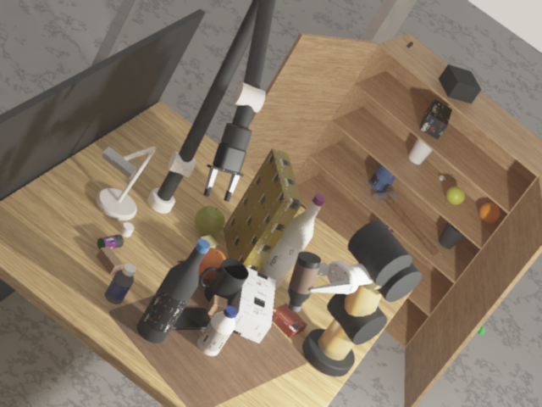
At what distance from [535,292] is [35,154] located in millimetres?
2730

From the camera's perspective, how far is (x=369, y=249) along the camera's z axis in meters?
2.95

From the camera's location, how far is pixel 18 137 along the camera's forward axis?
2966mm

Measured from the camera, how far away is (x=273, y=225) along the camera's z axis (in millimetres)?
3218

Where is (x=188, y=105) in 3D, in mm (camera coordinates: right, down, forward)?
(-330, -391, 5061)

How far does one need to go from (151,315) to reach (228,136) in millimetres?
462

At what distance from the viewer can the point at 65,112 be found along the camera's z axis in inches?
123.78

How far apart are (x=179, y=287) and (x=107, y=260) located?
28.9 centimetres

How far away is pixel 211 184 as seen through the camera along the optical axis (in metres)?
2.90

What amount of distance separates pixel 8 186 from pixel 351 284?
2.938 ft

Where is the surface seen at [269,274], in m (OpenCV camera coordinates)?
(-0.003, 0.187, 3.354)

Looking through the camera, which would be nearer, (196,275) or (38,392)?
(196,275)

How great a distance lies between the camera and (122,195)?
3311mm

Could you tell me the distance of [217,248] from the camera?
3.40 meters

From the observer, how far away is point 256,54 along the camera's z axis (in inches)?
116.51

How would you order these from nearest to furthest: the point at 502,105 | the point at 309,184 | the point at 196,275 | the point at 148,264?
the point at 196,275 < the point at 148,264 < the point at 309,184 < the point at 502,105

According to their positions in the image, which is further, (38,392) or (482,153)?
(482,153)
